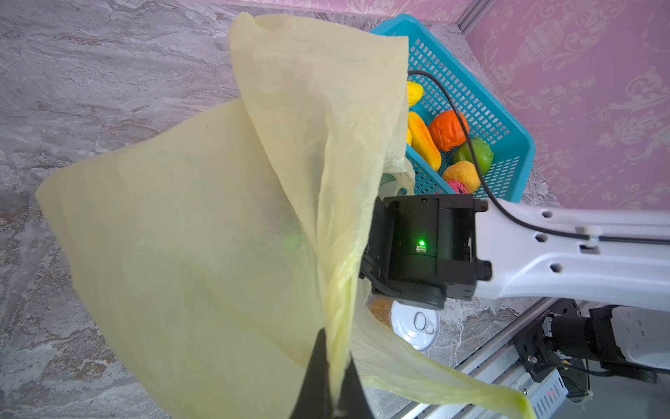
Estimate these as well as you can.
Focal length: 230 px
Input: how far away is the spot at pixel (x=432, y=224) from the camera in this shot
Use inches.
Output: approx. 7.3 in
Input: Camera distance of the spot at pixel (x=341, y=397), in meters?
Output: approx. 0.062 m
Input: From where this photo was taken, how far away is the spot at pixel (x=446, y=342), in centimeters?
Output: approx. 37.5 cm
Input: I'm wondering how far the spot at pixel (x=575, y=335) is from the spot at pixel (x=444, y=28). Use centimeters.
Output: approx. 75.6 cm
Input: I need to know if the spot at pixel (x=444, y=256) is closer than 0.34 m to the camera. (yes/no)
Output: yes
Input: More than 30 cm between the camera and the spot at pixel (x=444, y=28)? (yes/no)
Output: yes
